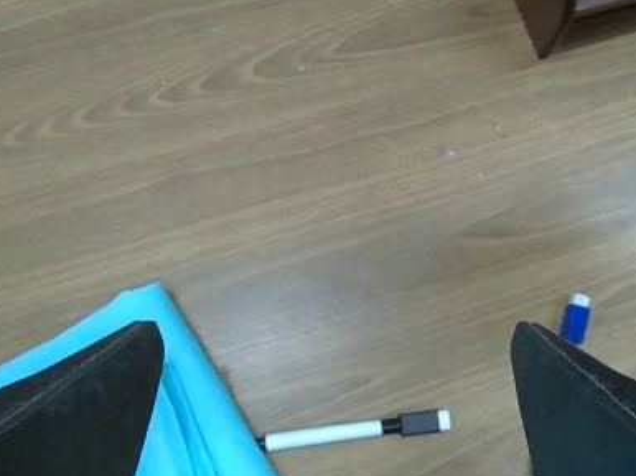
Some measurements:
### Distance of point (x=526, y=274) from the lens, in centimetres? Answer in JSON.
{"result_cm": 39.4}

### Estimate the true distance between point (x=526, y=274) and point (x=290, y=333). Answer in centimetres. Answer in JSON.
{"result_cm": 15.0}

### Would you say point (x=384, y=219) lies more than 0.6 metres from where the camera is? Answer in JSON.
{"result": false}

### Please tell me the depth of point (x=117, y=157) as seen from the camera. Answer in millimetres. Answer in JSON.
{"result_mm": 421}

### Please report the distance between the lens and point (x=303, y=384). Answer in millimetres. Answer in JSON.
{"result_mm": 382}

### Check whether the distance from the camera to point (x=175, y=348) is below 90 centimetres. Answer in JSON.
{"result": true}

